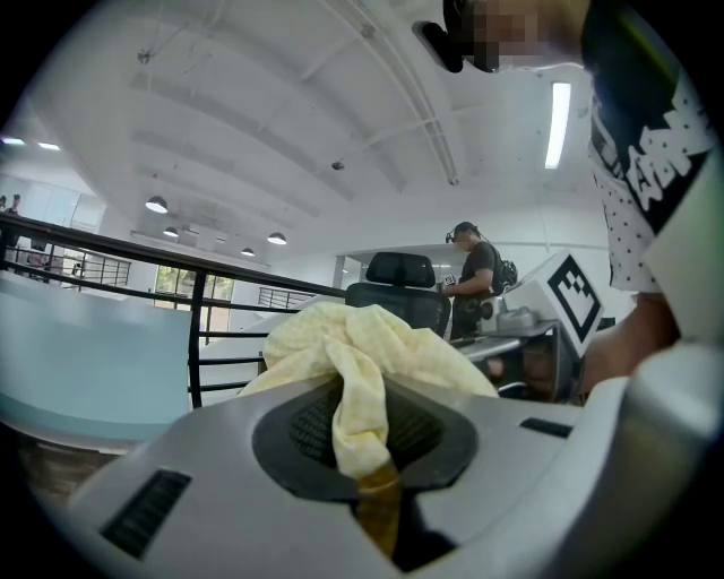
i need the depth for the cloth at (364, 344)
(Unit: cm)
10.8
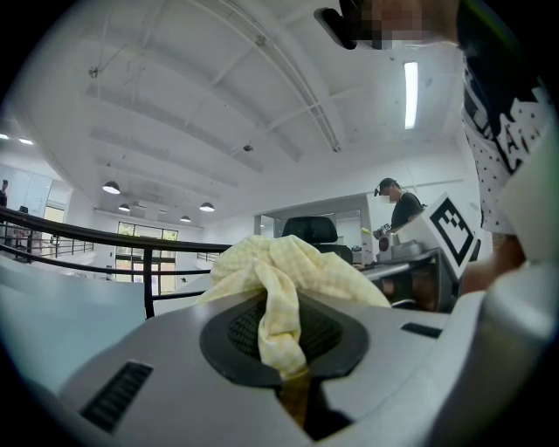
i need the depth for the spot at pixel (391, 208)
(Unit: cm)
219.9
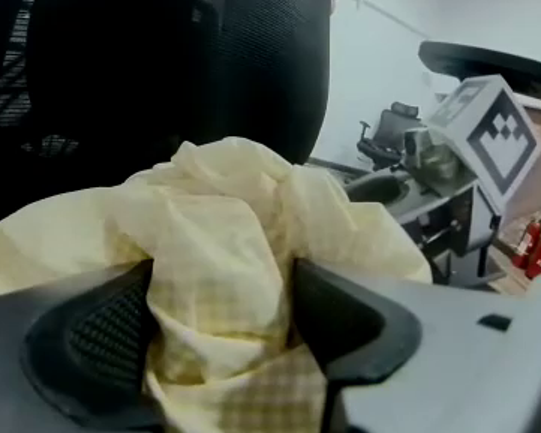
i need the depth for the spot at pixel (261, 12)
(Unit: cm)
20.0
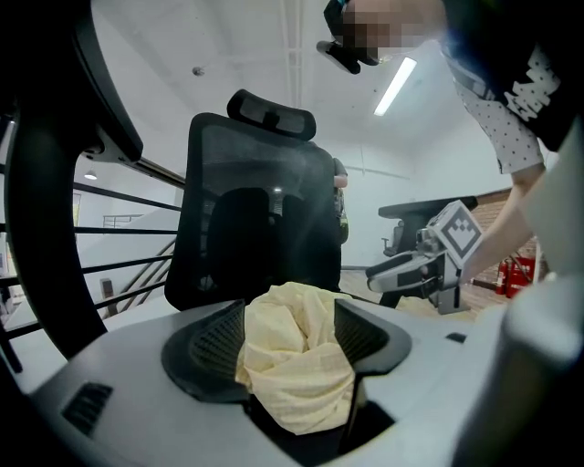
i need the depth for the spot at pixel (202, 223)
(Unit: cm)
25.9
